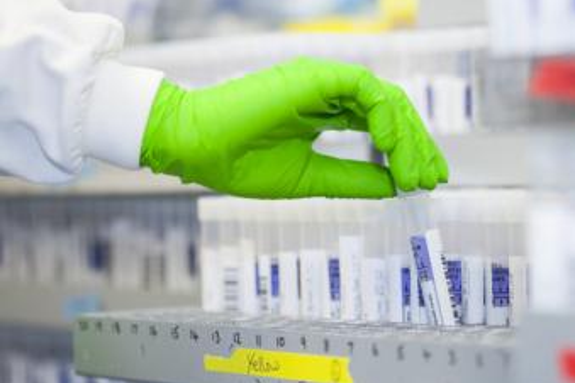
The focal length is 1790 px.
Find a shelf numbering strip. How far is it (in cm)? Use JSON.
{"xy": [309, 361], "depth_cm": 94.1}
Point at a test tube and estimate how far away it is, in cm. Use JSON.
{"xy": [350, 260], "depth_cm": 102.9}
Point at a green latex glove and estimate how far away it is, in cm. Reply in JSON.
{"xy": [287, 129], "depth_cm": 108.4}
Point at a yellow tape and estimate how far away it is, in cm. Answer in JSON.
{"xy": [284, 366], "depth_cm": 95.2}
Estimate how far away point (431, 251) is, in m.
0.993
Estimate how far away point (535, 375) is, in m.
0.802
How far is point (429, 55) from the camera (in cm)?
132.8
